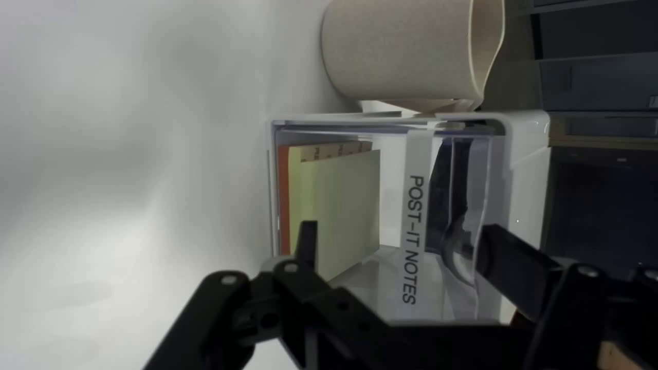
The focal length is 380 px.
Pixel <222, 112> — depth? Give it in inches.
7.9
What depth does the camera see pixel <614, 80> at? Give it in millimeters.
4216
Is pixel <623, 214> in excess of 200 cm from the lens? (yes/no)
Yes.
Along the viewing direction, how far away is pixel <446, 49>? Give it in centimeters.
20.7
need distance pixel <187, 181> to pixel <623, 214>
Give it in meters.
5.680
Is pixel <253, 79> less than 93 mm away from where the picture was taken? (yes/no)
No.
